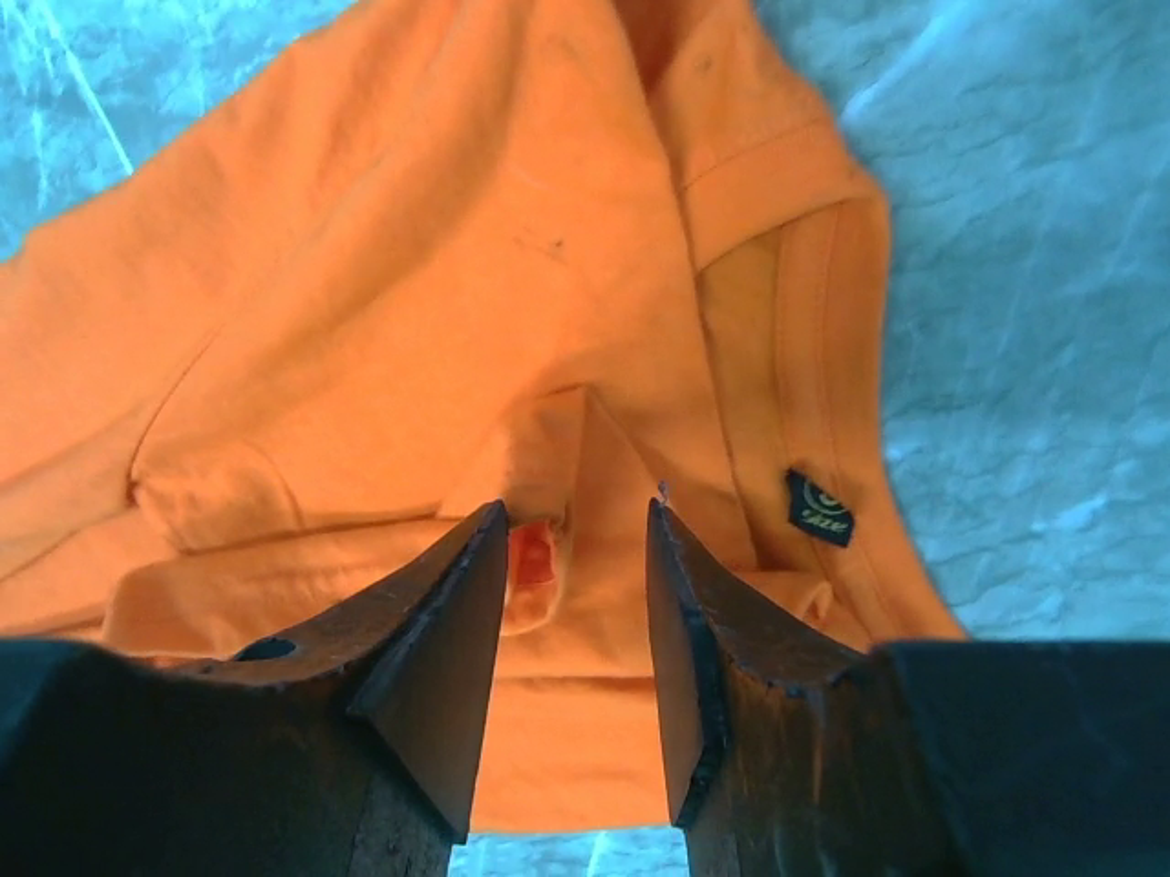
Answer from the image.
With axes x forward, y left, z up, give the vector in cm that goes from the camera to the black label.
(17.4, -5.2, -1.9)
